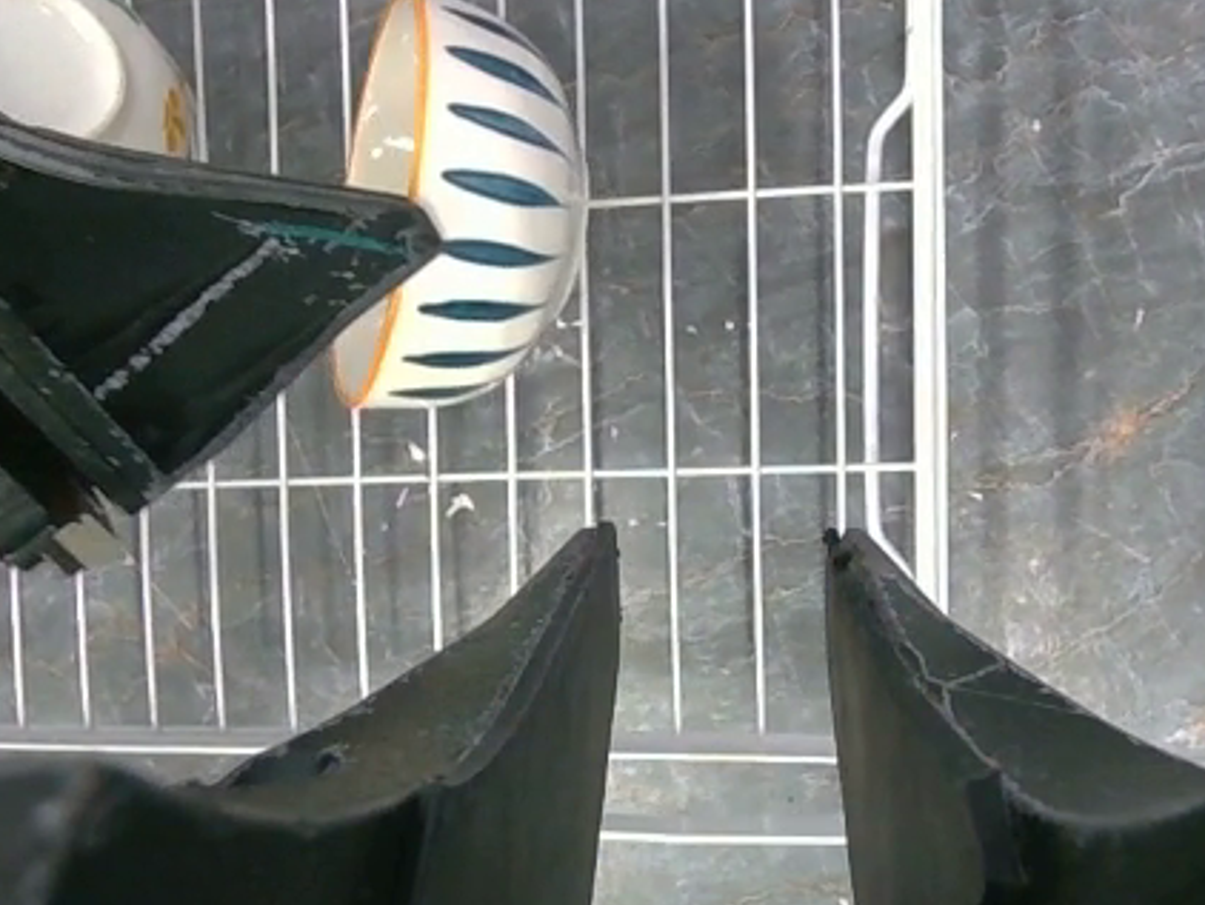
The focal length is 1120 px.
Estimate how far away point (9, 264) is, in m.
0.194
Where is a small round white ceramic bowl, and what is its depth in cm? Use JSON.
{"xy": [464, 129], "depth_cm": 25.3}
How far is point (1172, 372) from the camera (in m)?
0.366
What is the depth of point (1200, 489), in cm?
36.6
